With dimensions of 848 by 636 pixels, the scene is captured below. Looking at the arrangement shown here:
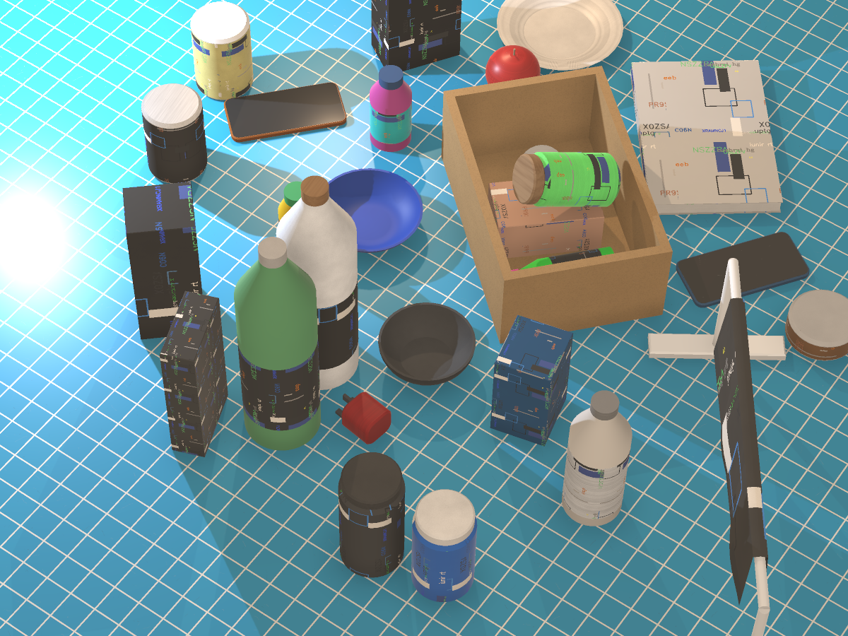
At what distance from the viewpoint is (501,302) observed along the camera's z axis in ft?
8.620

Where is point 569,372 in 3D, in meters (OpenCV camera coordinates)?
(0.170, 0.064, 2.658)

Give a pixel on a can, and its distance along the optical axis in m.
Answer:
[174, 133], 2.746 m

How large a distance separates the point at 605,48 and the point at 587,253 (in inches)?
14.68

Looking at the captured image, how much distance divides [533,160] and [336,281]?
0.313 meters

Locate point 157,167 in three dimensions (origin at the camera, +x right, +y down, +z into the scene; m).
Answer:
(-0.328, -0.186, 2.804)

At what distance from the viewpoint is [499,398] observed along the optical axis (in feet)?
8.387

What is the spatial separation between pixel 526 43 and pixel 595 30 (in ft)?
0.313

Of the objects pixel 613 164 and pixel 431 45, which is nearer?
pixel 613 164

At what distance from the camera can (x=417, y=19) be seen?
9.450 feet

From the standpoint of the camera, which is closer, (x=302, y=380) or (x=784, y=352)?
(x=302, y=380)

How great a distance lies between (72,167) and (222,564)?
613 mm

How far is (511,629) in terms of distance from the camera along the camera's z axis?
2.449 m

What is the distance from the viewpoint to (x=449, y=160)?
110.56 inches

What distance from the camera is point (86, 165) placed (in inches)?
111.84

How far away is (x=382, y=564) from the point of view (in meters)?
2.462

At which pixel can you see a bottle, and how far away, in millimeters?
[331, 273], 2471 millimeters

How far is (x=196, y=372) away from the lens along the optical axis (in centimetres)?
245.5

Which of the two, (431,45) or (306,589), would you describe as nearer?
(306,589)
